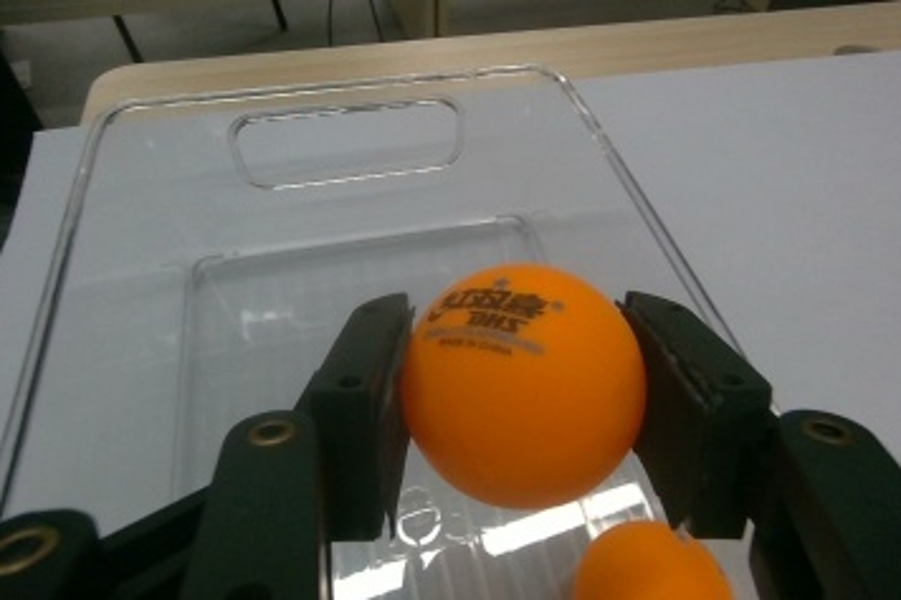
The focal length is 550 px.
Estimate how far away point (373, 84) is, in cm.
19.0
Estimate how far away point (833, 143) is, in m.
0.314
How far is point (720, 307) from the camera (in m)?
0.239
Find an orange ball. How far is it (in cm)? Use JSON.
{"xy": [646, 568], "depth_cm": 13.4}
